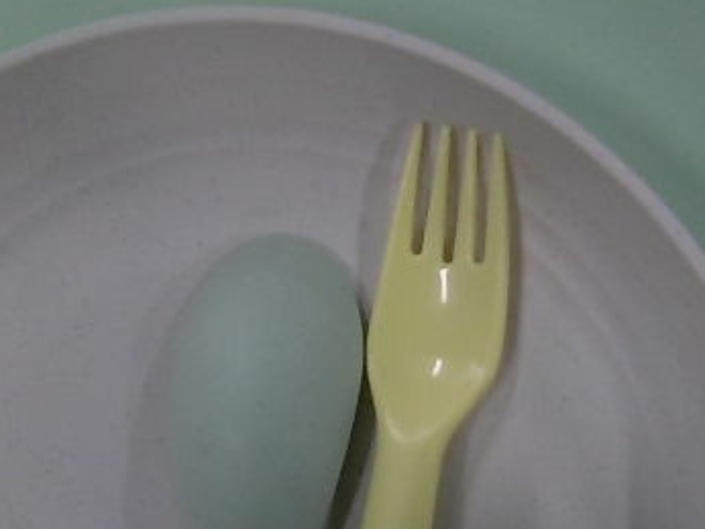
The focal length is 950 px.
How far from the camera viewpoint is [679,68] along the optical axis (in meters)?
0.183

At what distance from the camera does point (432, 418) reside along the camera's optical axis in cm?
17.0

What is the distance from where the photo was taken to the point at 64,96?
179 millimetres

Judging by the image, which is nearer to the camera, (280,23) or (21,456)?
(280,23)

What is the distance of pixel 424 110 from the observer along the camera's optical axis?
6.75 inches

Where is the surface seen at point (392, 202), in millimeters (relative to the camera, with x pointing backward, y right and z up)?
(-180, 8, 12)

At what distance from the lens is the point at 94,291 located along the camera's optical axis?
0.629 feet

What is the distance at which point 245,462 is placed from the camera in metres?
0.168

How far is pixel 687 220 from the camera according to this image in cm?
17.9

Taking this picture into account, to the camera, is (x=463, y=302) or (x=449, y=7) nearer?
(x=463, y=302)

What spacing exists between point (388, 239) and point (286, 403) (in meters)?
0.037

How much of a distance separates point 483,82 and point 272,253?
0.051m

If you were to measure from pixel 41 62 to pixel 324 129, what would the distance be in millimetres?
50

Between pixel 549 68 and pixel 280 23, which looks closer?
pixel 280 23

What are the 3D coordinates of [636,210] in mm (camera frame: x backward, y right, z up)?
(-155, 47, 9)

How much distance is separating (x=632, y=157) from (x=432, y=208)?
0.137 feet

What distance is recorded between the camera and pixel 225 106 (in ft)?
0.594

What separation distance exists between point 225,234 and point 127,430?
0.043m

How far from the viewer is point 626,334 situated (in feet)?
0.545

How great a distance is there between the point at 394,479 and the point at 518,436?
25 mm

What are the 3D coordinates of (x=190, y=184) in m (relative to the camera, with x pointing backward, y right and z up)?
(-0.188, -0.031, 0.015)
